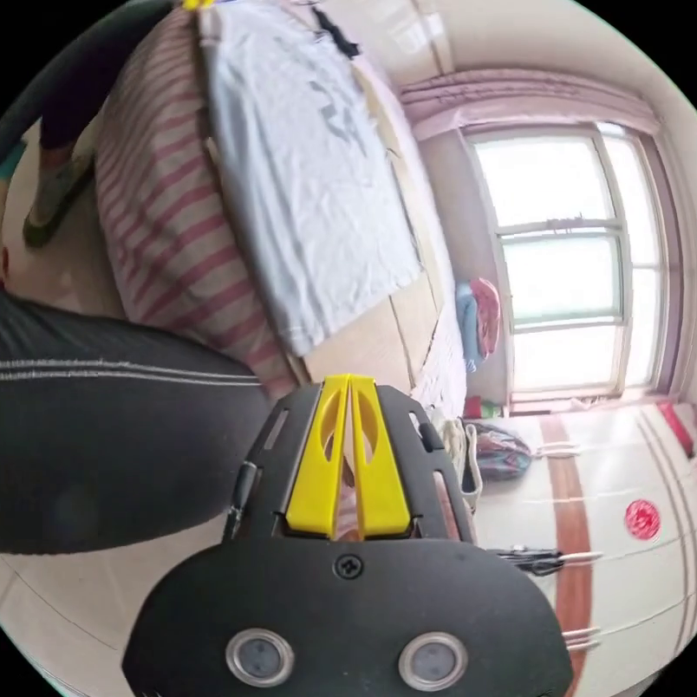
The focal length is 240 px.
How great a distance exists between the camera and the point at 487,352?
210.1cm

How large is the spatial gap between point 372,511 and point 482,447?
7.527 ft

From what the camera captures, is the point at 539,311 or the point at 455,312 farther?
the point at 539,311

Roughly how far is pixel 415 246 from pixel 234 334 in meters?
0.801

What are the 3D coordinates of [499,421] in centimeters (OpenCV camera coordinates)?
(174.2, 79.2, 240.1)

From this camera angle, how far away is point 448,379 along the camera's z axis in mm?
1288

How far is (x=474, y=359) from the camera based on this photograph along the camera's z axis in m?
2.179

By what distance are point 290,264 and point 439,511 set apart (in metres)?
0.274

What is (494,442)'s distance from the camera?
1845 millimetres

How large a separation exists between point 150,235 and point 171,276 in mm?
72

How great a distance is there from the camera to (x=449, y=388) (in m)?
1.289

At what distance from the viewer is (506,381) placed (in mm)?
2704

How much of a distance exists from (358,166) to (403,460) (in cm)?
62.5

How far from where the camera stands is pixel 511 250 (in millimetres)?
2286

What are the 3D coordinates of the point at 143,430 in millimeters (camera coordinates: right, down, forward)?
(-132, 48, 117)

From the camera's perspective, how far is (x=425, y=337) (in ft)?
2.611

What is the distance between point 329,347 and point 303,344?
59 mm

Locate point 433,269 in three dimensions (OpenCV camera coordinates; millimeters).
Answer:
(410, -392, 1131)

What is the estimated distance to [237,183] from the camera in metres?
0.212

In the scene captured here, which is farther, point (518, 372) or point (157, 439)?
point (518, 372)

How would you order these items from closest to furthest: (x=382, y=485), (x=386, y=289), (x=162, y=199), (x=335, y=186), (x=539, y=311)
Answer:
(x=382, y=485) → (x=162, y=199) → (x=335, y=186) → (x=386, y=289) → (x=539, y=311)

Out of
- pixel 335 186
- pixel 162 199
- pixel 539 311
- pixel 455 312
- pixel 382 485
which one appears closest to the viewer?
pixel 382 485

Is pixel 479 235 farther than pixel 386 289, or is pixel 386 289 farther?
pixel 479 235
